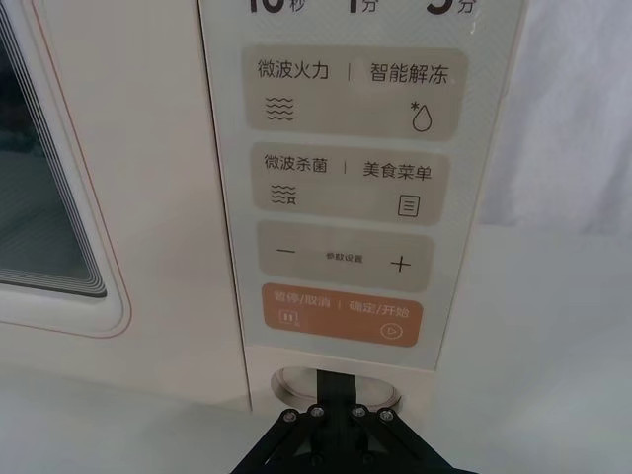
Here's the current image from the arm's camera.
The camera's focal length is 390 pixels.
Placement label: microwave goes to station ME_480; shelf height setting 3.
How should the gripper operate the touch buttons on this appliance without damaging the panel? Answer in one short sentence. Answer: Press them gently with a closed fingertip, straight onto the panel, without scraping the surface.
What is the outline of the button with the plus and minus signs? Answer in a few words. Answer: A rectangle with rounded corners.
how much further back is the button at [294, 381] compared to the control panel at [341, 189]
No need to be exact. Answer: 0.05 metres
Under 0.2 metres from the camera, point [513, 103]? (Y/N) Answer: N
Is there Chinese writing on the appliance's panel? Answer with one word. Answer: Yes
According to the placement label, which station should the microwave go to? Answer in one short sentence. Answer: The microwave should go to station ME_480.
